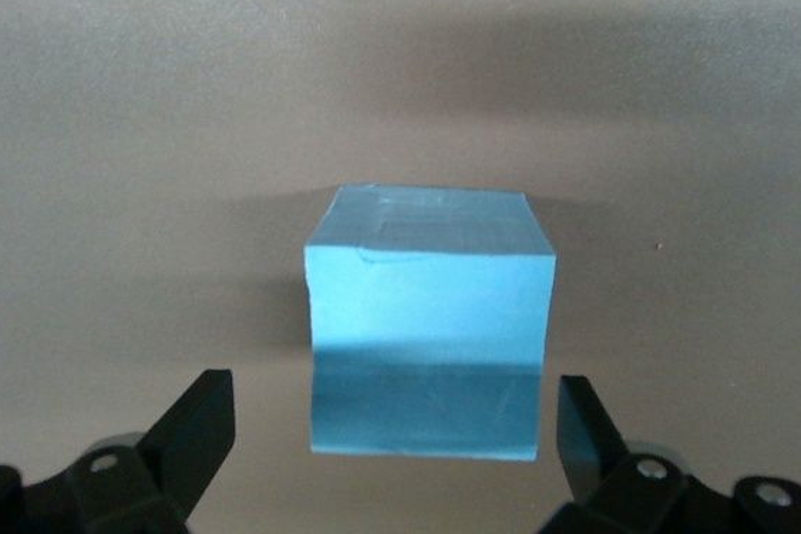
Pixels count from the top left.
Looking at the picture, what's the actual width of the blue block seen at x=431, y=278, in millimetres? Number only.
57
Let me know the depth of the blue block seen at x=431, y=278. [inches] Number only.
5.1
